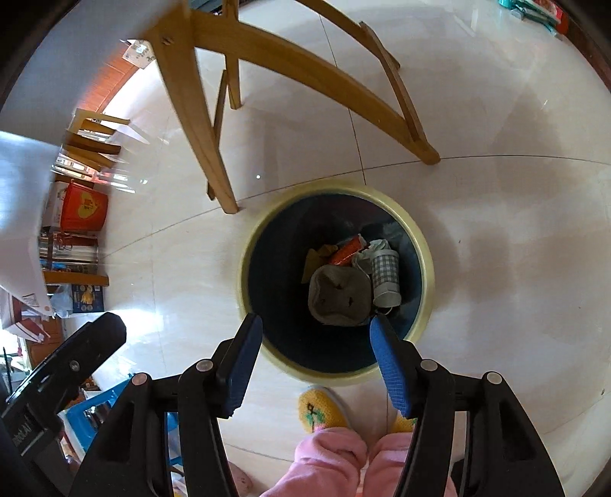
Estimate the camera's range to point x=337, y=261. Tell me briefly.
The camera is separated from point x=337, y=261 by 48.0 centimetres.

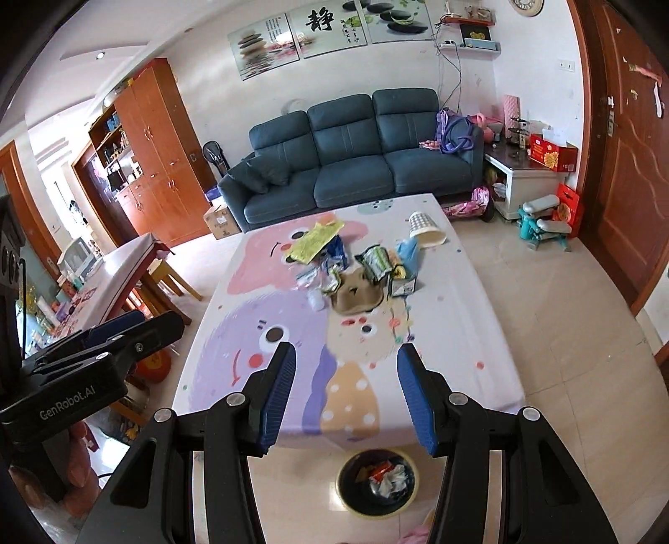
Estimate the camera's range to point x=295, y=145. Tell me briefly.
The camera is separated from point x=295, y=145 by 212.3 centimetres.

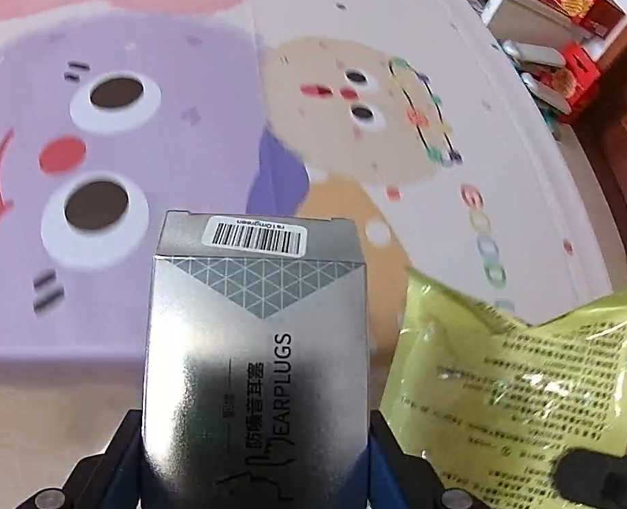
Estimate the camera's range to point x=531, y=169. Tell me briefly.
The camera is separated from point x=531, y=169 by 35.8 centimetres.

